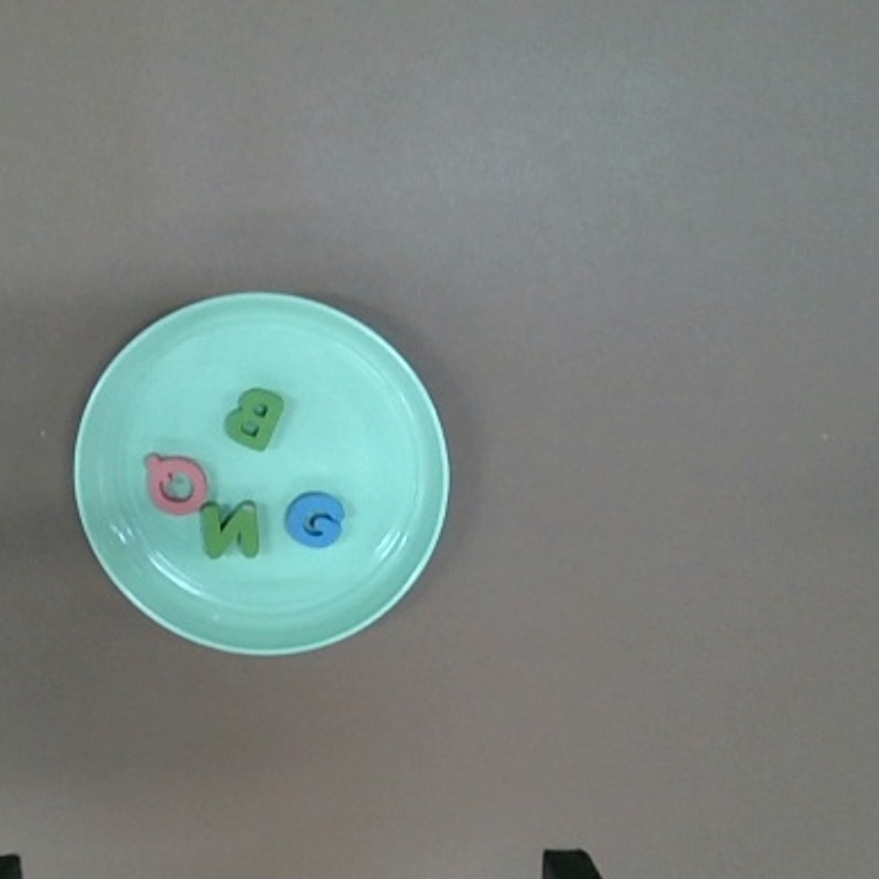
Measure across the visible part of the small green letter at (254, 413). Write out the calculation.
Physical size ≈ 3.2 cm
Edge pixels: (242, 444), (264, 390)
Apparent size = sqrt((264 - 242)^2 + (444 - 390)^2) = 58 px
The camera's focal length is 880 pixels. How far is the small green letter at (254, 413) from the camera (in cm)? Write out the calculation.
Depth = focal length * physical size / apparent size = 880 * 3.2 / 58 = 48.6 cm
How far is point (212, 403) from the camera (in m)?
0.473
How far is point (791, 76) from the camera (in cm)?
42.5
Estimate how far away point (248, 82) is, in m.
0.425
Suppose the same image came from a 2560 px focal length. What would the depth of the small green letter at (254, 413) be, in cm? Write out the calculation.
Depth = focal length * physical size / apparent size = 2560 * 3.2 / 58 = 141.2 cm
